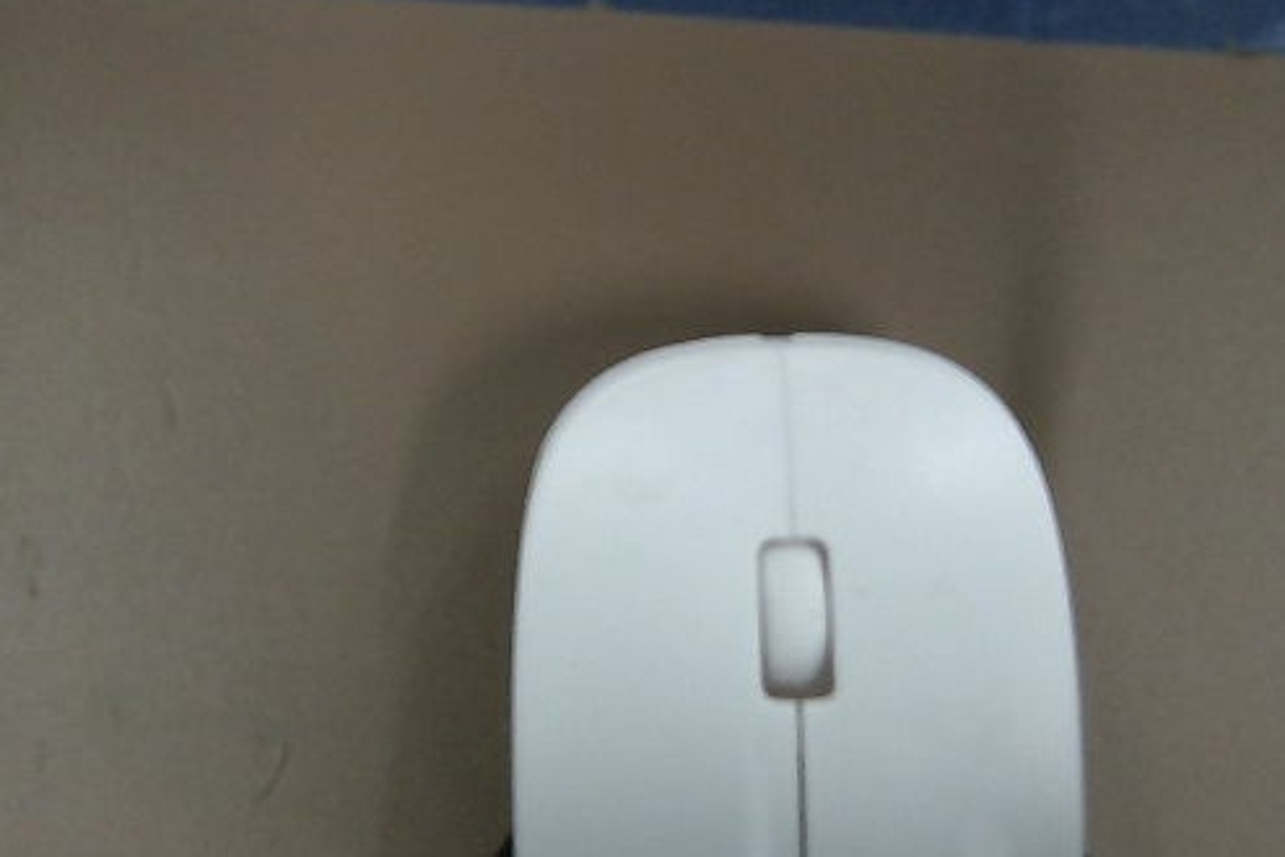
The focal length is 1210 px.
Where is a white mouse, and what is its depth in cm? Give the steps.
Position in the image: (798, 770)
Edge pixels: (515, 702), (1076, 702)
Span in pixels = 1076 - 515 = 561 px
Real span ≈ 5.6 cm
Depth = focal length × real span / span in pixels = 1210 × 5.6 / 561 = 12.1 cm
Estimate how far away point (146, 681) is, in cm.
15.0
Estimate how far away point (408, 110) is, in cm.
13.9
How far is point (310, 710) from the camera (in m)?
0.150
